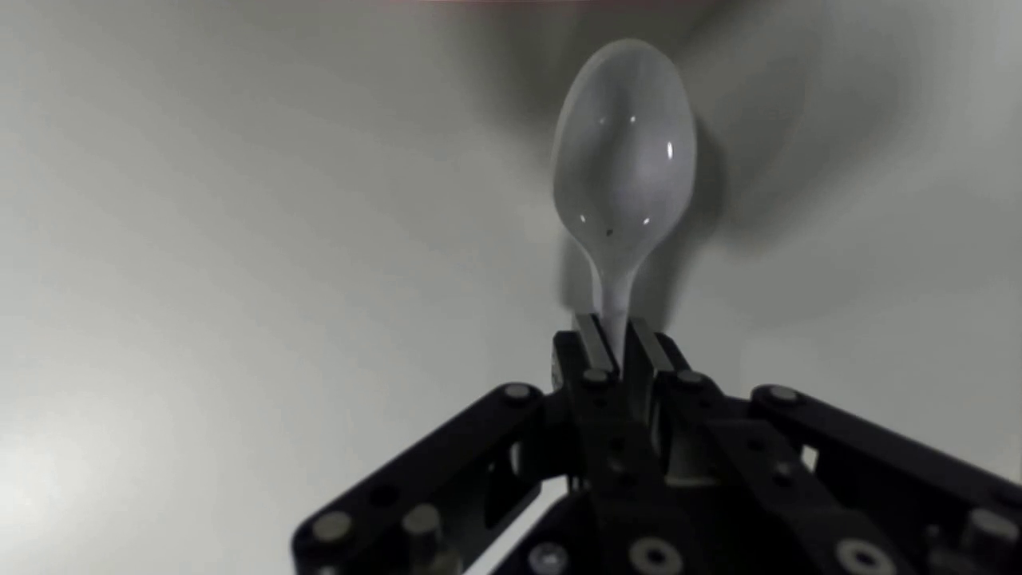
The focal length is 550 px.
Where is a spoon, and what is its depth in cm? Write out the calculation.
Position in the image: (627, 152)
Endpoints: (624, 39), (624, 322)
Size in the image = 322 - 39 = 283 px
Actual size ≈ 7.8 cm
Distance = focal length · actual size / size in the image = 550 · 7.8 / 283 = 15.2 cm
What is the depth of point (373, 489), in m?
0.090
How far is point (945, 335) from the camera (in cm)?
15.2
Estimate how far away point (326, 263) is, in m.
0.191
